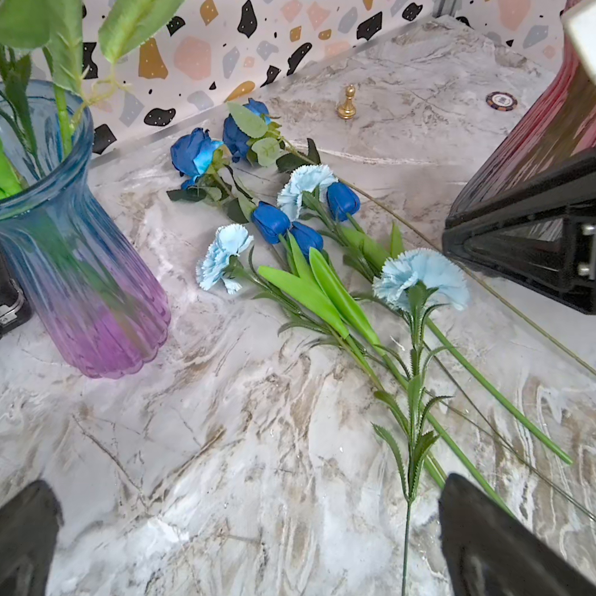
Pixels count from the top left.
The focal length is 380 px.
If a tool must reach the red vase at pixel (547, 132) from the side facing the blue-purple vase at pixel (86, 278), is that left or right, from the camera's view? left
As the wrist camera sees it, which direction, left or right, takes the gripper away from contact with the red vase at pixel (547, 132)? left
If you faced the camera, which of your ears, right or left, would be nearer to the blue-purple vase at pixel (86, 278)? right
